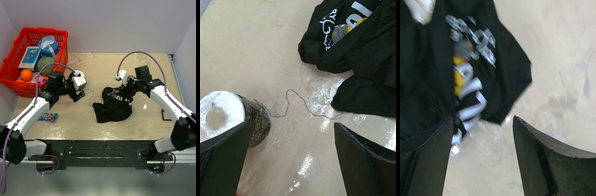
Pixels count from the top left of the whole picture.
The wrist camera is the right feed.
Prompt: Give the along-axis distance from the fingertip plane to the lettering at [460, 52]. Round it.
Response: Still 11 centimetres.

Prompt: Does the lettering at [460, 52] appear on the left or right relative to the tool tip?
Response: Left, no doubt.

